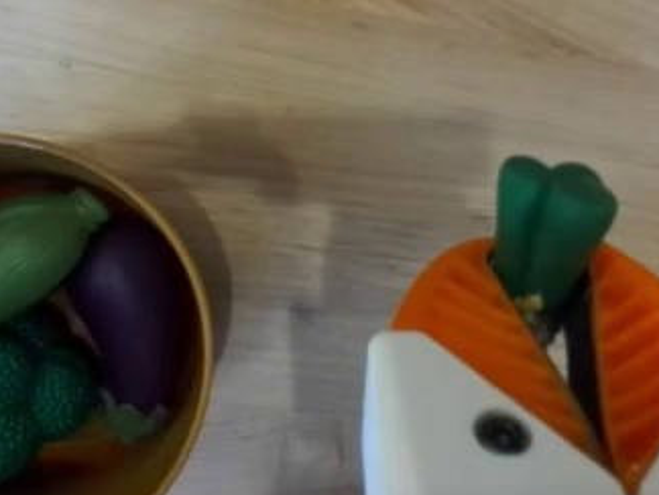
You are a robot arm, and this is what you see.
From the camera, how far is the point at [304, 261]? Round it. about 34 cm
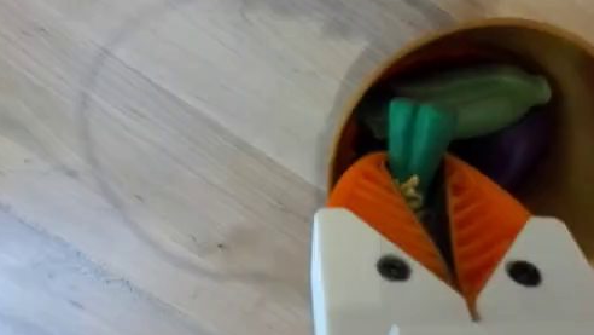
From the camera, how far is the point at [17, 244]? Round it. about 33 cm
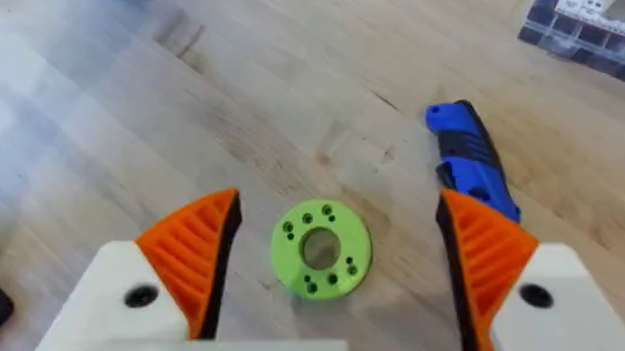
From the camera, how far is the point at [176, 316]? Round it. about 9 cm
